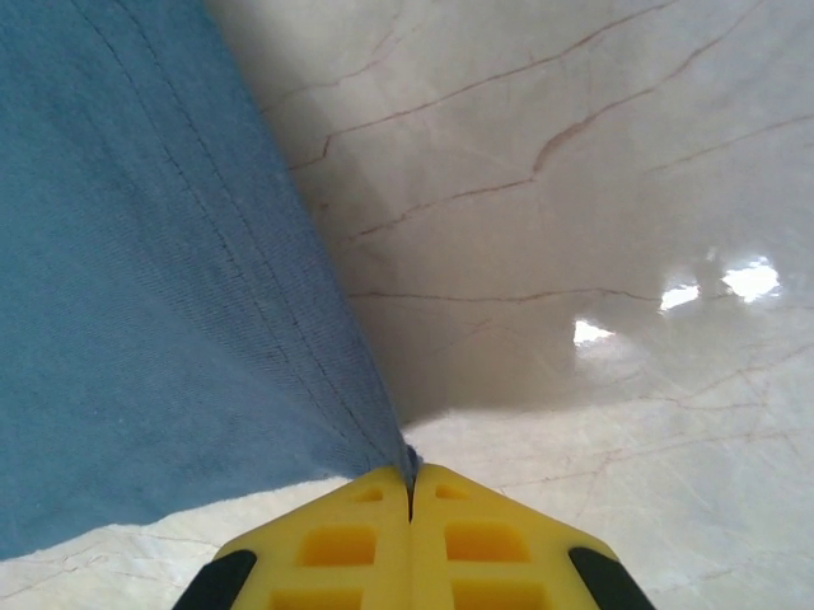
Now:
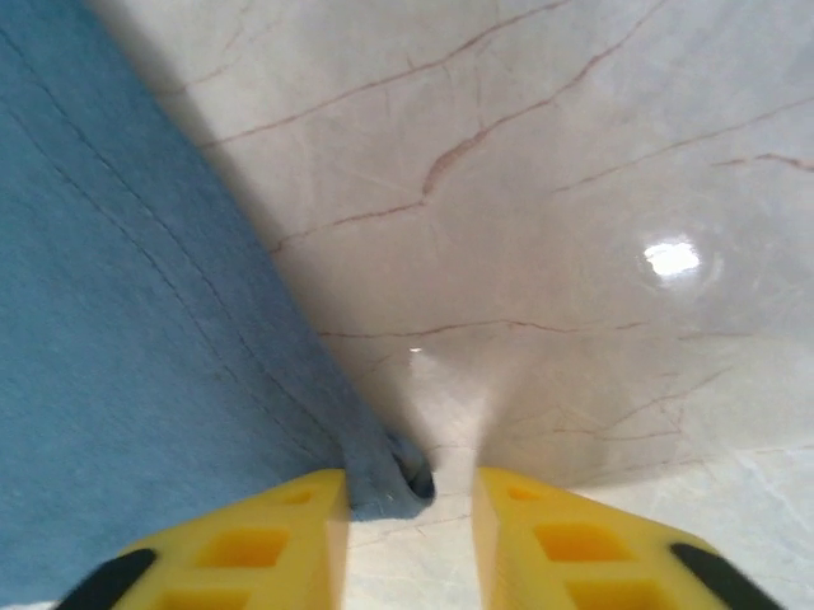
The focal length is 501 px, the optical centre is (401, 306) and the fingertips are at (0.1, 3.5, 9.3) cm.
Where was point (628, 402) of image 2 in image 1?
[713, 372]
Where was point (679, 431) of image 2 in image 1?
[764, 404]
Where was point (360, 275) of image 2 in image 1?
[471, 243]
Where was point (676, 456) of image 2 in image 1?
[758, 429]
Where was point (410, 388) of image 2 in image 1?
[506, 351]
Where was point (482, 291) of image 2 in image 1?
[580, 261]
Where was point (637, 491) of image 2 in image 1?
[719, 463]
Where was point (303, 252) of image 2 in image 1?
[423, 222]
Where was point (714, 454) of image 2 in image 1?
[799, 428]
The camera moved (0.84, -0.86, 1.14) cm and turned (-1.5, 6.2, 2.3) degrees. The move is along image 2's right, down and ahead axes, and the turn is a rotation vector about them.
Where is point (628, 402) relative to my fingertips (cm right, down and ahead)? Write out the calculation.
Same point in image 1: (713, 372)
Lens distortion: small
Corrected for the turn = (713, 372) rotated by (1.5, -6.2, -2.3) degrees = (643, 345)
Disparity in y = 345 − 402 = -57 px
Pixels from centre = 345 − 306 = 39 px
Depth = (focal length × move down − pixels from centre × move ahead) / disparity = (501 × (-0.86) − 39 × 1.14) / (-57) = (-430.86 − 44.46) / (-57) = -475.32 / (-57) = 8.3 cm
Right of the camera = (x − centre x) × depth / focal length = (628 − 401) × 8.3 / 501 = 3.8 cm
Down from the camera = (y − centre y) × depth / focal length = (402 − 306) × 8.3 / 501 = 1.6 cm
Offset = (right, down, depth) − fingertips = (3.8, 1.6, 8.3) − (0.1, 3.5, 9.3) = (3.7, -1.9, -1.0) cm
Is that point where the fingertips would close? no
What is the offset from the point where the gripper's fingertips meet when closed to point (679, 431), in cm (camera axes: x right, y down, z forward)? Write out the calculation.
Same point in image 1: (764, 404)
Lens distortion: small
Corrected for the turn = (764, 404) rotated by (1.5, -6.2, -2.3) degrees = (689, 372)
Disparity in y = 372 − 431 = -59 px
Pixels from centre = 372 − 306 = 66 px
Depth = (focal length × move down − pixels from centre × move ahead) / disparity = (501 × (-0.86) − 66 × 1.14) / (-59) = (-430.86 − 75.24) / (-59) = -506.1 / (-59) = 8.6 cm
Right of the camera = (x − centre x) × depth / focal length = (679 − 401) × 8.6 / 501 = 4.8 cm
Down from the camera = (y − centre y) × depth / focal length = (431 − 306) × 8.6 / 501 = 2.1 cm
Offset = (right, down, depth) − fingertips = (4.8, 2.1, 8.6) − (0.1, 3.5, 9.3) = (4.7, -1.4, -0.7) cm
Is that point where the fingertips would close? maybe
